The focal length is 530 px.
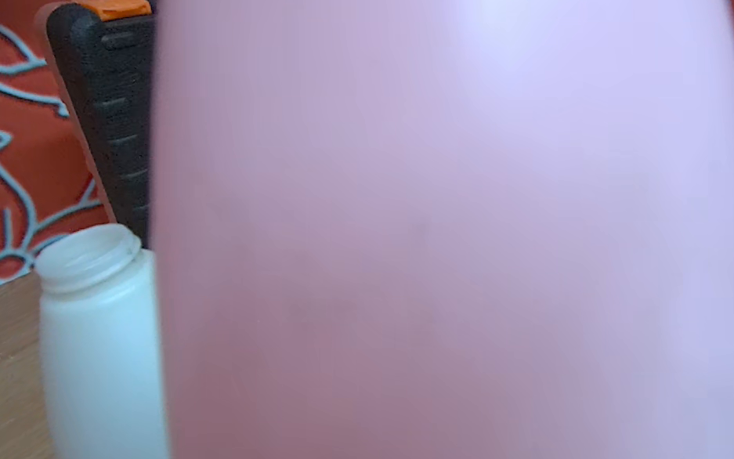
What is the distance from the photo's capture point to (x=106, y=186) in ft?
1.554

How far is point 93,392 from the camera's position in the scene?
0.186m

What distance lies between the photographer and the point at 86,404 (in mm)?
188

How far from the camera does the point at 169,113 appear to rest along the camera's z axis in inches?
2.58

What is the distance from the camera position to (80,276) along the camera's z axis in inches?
7.27

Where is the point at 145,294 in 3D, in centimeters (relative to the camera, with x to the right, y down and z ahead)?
(-6.4, 1.9, 18.8)

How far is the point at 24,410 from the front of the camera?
0.374m

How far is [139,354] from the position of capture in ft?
0.609

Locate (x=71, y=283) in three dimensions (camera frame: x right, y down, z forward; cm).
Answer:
(-8.2, 1.5, 18.5)

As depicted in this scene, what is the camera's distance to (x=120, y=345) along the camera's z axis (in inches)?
7.26

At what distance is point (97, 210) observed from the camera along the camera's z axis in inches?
24.75
